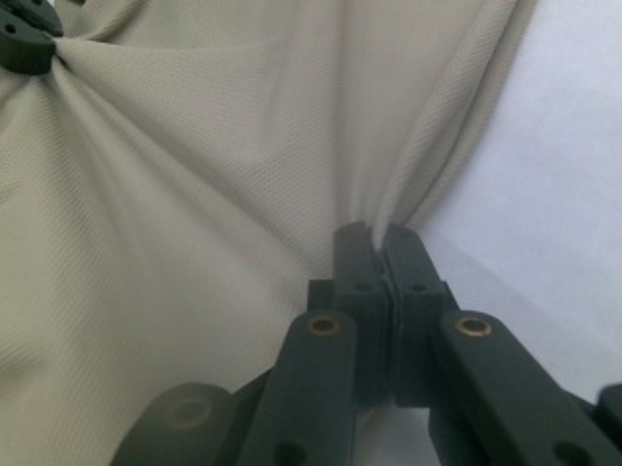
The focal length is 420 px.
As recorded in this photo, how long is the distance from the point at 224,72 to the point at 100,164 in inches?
1.95

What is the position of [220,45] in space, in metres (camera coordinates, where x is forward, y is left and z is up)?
(0.165, 0.035, 0.072)

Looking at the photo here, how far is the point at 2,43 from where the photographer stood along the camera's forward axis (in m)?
0.16

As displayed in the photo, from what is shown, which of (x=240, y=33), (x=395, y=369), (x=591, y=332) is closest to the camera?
(x=395, y=369)

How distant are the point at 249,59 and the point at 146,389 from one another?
4.20 inches

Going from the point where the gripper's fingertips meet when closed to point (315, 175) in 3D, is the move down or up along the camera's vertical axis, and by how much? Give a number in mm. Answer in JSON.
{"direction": "up", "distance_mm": 24}

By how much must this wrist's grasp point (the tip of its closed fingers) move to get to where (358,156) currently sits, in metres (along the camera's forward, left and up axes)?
(0.005, 0.002, 0.030)

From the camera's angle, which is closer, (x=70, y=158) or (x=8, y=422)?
(x=8, y=422)

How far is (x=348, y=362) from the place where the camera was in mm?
61

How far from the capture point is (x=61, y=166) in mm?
140

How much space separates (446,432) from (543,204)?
7.5 cm

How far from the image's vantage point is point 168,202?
0.12 metres

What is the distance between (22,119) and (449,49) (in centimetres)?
14.7

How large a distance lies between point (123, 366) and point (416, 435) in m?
0.07

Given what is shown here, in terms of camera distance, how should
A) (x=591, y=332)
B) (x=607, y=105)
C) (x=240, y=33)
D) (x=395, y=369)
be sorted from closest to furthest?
(x=395, y=369), (x=591, y=332), (x=607, y=105), (x=240, y=33)

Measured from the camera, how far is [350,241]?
0.10 metres

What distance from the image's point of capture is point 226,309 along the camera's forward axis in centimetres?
10.5

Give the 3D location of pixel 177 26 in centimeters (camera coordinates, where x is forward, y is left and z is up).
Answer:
(17.8, 5.5, 8.6)

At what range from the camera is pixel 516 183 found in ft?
0.38

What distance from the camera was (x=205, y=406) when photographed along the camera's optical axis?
55 mm

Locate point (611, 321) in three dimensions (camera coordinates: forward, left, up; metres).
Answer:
(0.100, -0.074, -0.022)

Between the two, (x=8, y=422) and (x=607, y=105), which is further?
(x=607, y=105)

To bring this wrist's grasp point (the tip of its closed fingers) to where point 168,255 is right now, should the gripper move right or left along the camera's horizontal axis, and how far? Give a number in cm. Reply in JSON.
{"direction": "left", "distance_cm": 5.3}

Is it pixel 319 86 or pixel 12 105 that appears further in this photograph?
pixel 12 105

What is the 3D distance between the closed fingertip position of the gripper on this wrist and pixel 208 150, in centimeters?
5.6

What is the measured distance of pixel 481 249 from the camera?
11.1 centimetres

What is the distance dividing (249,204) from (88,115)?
7.3 cm
